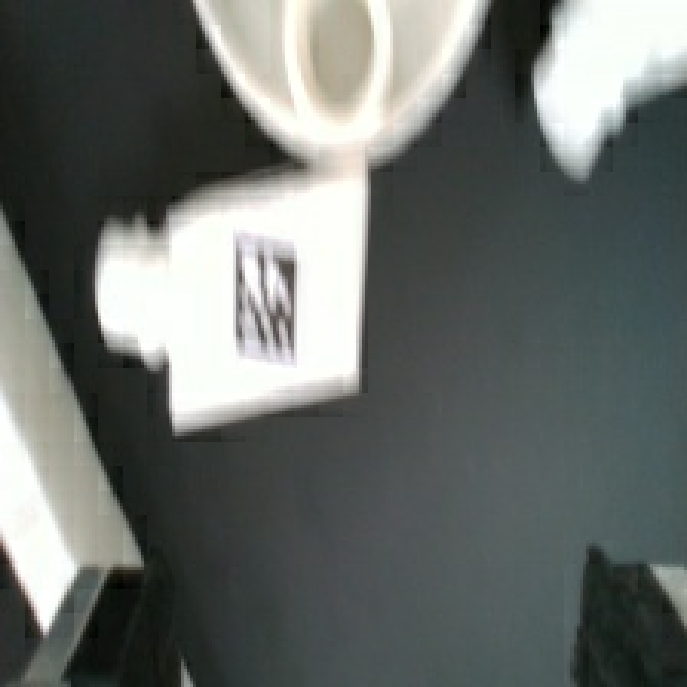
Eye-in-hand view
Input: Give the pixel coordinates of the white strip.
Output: (32, 430)
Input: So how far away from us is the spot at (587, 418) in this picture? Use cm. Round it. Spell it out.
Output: nineteen centimetres
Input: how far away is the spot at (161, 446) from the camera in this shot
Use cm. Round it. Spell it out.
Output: twenty centimetres
